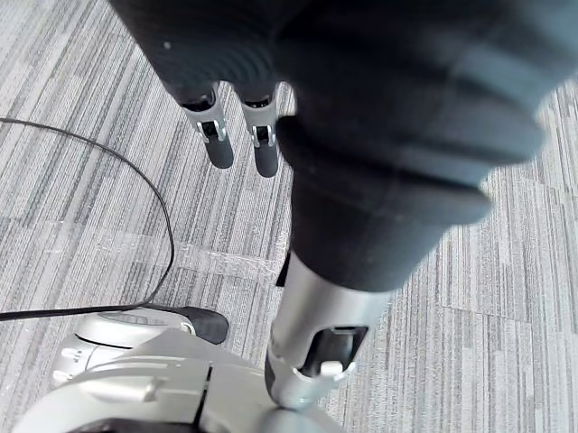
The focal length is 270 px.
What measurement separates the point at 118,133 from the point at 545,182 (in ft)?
4.396

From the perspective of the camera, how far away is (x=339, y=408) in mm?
580

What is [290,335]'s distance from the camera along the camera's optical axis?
3.14 inches

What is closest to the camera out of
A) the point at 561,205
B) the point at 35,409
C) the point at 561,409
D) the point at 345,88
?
the point at 345,88

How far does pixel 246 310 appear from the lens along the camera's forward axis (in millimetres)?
576

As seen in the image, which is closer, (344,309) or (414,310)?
(344,309)

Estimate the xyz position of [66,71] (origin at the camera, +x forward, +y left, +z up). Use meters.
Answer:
(0.596, 0.506, 0.335)

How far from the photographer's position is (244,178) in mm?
644

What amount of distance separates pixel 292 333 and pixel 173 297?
0.538 meters

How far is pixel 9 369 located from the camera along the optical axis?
457 millimetres

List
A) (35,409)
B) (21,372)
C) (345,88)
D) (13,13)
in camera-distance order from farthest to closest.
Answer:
(13,13), (21,372), (35,409), (345,88)

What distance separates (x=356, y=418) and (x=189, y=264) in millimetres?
479

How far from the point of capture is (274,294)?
1.969 feet

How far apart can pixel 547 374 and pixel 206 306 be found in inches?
37.52

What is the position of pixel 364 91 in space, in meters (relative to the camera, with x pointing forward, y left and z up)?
(0.043, -0.011, 0.021)

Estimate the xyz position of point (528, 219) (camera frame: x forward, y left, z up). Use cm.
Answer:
(91.2, -76.3, 1.7)

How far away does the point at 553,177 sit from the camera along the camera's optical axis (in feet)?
3.321

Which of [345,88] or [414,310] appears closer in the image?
[345,88]

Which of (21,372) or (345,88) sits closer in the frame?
(345,88)

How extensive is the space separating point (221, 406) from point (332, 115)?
12.8 cm

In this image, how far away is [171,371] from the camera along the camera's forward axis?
134 millimetres

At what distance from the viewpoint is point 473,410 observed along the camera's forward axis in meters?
0.671

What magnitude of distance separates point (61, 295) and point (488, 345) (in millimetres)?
985
